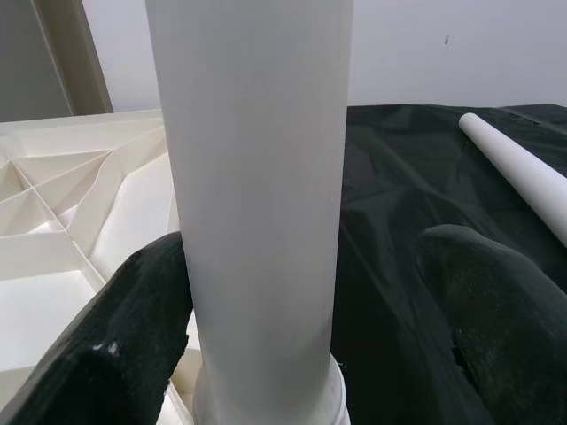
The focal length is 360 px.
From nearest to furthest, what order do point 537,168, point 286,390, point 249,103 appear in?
point 249,103 → point 286,390 → point 537,168

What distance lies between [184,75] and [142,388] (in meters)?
0.056

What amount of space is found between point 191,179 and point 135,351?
0.106ft

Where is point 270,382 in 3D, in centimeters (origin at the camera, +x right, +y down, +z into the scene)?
(-0.3, 4.1, 8.5)

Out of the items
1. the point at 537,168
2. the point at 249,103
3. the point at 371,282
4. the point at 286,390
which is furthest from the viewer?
the point at 537,168

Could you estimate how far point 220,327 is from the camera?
82 millimetres

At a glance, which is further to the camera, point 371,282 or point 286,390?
point 371,282

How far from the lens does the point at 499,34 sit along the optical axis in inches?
18.62

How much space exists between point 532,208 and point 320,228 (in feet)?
1.023

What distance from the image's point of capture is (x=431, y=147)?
1.409 feet

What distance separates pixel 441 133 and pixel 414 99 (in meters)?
0.062

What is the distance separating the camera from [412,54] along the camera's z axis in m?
0.479

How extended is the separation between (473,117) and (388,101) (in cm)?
11.3

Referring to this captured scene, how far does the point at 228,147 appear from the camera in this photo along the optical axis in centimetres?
6.3

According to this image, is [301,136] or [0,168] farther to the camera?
[0,168]

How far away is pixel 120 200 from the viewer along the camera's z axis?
324 millimetres

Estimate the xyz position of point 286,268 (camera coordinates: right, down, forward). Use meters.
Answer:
(0.000, 0.012, 0.074)

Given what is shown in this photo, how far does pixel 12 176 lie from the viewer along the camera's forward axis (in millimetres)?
373

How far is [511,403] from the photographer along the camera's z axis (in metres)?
0.062

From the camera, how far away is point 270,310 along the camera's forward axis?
7.8 cm

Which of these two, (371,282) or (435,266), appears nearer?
(435,266)

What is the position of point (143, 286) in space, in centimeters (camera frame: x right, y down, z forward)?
(-2.7, 1.5, 6.9)
